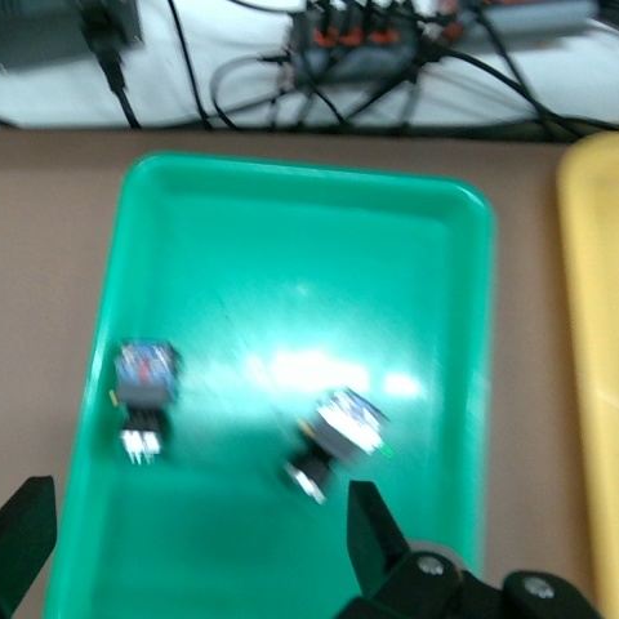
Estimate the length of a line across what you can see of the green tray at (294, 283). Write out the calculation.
Physical span ≈ 25.3 cm
Edge pixels: (87, 384), (485, 413)
Span in the image = √((485 − 87)² + (413 − 384)²) = 399 px
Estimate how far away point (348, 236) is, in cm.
35.7
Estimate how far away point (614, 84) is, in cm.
36.6
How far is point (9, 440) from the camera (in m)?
0.34
